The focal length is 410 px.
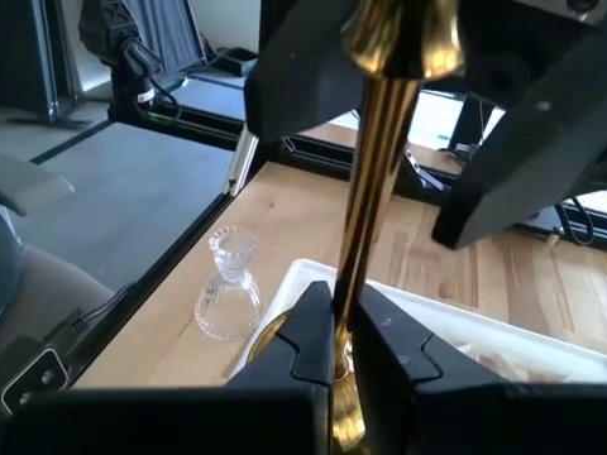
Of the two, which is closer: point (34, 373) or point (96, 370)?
point (34, 373)

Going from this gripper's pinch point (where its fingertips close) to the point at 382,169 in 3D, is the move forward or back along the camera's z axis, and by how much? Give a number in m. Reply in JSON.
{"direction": "back", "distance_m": 0.046}

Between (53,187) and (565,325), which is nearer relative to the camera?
(565,325)

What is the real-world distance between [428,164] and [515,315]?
0.297 meters

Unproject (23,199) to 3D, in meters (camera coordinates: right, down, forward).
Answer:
(-0.438, -0.044, 0.637)

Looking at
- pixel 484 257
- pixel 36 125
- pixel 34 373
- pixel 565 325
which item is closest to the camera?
pixel 34 373

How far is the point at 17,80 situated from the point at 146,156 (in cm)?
89.6

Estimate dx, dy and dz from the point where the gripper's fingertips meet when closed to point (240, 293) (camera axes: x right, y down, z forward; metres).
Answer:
(-0.070, 0.044, 0.274)

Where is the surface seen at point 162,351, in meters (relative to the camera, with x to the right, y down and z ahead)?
(-0.121, 0.107, 0.350)

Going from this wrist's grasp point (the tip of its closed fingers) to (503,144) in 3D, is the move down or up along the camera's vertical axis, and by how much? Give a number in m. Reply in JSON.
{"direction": "up", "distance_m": 0.030}

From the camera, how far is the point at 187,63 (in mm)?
3098

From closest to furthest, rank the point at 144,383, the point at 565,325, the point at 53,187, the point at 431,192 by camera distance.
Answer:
1. the point at 144,383
2. the point at 565,325
3. the point at 431,192
4. the point at 53,187

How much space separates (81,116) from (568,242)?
261.7 centimetres

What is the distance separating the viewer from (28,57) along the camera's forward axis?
219.2 centimetres

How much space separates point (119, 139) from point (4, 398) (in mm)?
2249

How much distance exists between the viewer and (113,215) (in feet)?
5.747

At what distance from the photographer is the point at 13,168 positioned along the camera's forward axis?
69.4 centimetres

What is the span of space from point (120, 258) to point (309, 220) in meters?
1.255

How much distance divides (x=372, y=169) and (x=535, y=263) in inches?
20.54

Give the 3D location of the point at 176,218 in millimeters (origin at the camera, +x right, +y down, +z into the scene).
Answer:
(-552, -41, 1781)

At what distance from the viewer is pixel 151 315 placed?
0.379 m

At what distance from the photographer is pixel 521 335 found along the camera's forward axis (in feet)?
0.688

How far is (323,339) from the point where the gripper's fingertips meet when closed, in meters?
0.038

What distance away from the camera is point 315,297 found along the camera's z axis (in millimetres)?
93

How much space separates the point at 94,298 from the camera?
0.633 meters

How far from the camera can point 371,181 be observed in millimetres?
65
